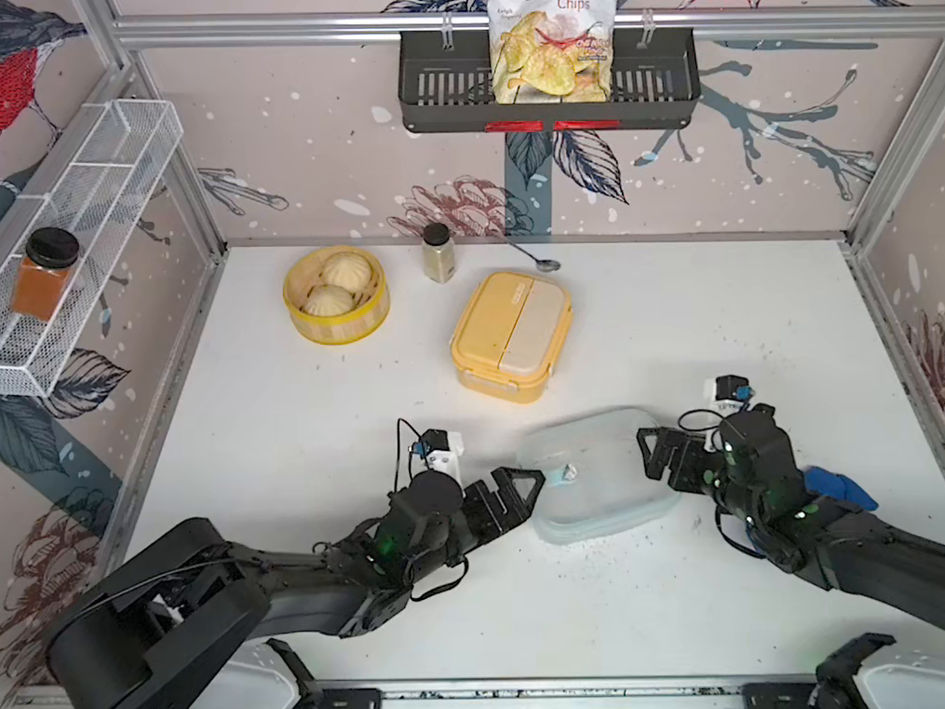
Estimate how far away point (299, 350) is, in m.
1.098
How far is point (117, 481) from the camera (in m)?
0.986
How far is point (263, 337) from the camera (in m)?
1.103
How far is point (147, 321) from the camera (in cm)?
115.9
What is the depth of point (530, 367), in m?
0.964
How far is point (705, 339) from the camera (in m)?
1.098
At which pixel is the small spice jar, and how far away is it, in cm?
(438, 246), 111.2 cm
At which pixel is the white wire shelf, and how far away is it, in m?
(60, 241), 0.680 m
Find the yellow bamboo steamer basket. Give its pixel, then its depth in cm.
(332, 294), 108.0 cm
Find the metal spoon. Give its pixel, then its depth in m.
(546, 264), 1.184 m
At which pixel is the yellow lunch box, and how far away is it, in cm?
(507, 340), 98.9 cm
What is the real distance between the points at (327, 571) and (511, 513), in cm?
23.6
